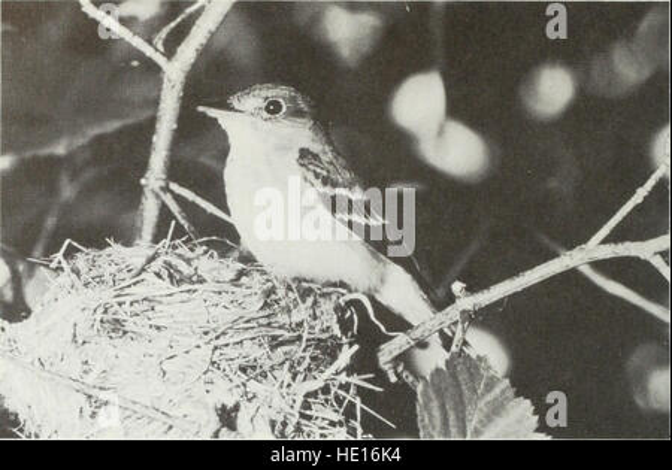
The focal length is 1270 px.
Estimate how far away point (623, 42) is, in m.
0.451
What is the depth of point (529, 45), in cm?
44.7
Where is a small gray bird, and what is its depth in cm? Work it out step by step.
Pixel: (318, 164)
Edge pixels: (229, 99), (432, 367)
Apparent size = sqrt((432 - 229)^2 + (367 - 99)^2) = 336 px
True size ≈ 11.7 cm
Distance from the camera = focal length * true size / apparent size = 1270 * 11.7 / 336 = 44.2 cm
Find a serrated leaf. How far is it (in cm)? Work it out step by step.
Pixel: (472, 405)
Edge pixels: (418, 391), (536, 420)
Apparent size = sqrt((536 - 418)^2 + (420 - 391)^2) = 122 px
True size ≈ 3.9 cm
Distance from the camera = focal length * true size / apparent size = 1270 * 3.9 / 122 = 40.6 cm
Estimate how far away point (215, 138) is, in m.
0.451
